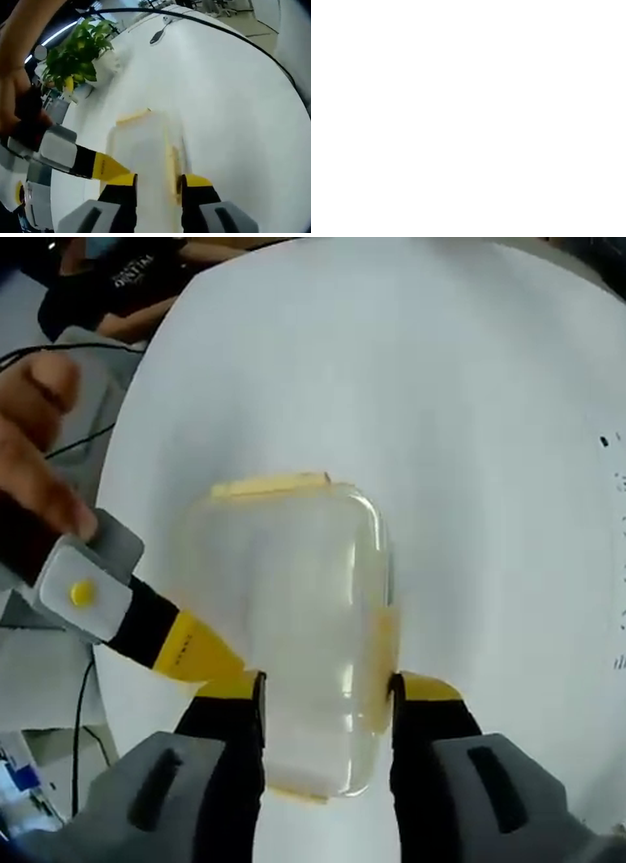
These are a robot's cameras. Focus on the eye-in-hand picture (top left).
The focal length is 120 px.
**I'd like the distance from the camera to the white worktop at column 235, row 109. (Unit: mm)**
161 mm.

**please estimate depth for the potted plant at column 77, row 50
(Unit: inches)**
12.6 in.

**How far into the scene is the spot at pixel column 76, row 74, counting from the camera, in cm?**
34.5 cm.

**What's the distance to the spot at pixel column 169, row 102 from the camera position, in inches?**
9.6 in.

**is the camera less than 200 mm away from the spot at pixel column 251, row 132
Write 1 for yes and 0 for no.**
1

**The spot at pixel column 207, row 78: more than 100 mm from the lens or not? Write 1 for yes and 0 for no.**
1

